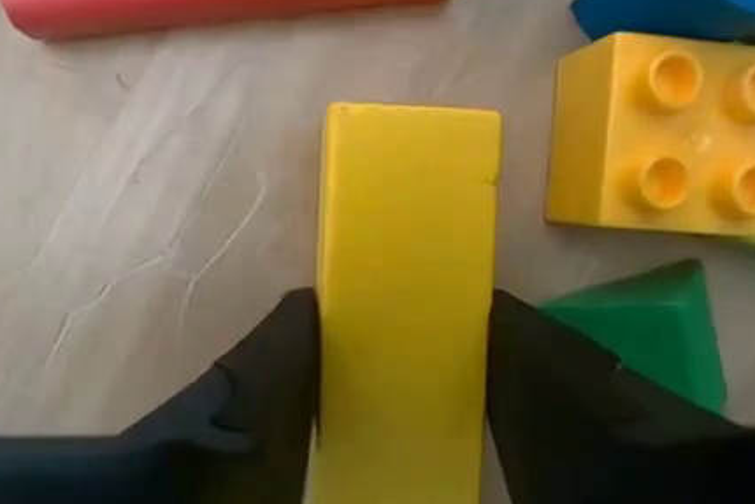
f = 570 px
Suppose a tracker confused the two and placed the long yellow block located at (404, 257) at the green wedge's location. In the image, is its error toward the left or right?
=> right
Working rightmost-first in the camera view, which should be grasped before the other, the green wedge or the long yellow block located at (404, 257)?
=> the green wedge
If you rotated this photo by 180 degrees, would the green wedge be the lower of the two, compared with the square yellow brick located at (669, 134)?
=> no
